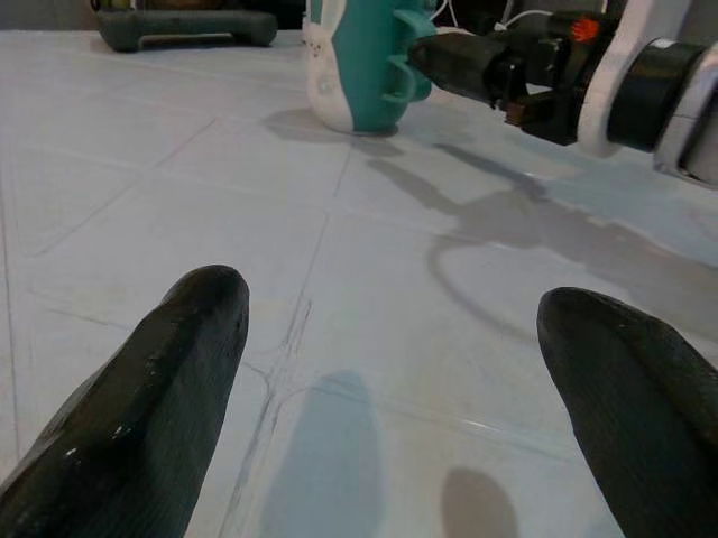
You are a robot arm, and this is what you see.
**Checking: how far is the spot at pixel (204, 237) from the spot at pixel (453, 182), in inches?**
Roughly 6.2 in.

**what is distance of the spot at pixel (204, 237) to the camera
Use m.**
Around 0.210 m.

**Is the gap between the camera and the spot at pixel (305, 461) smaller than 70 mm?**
no

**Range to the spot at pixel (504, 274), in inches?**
The depth is 8.1 in.

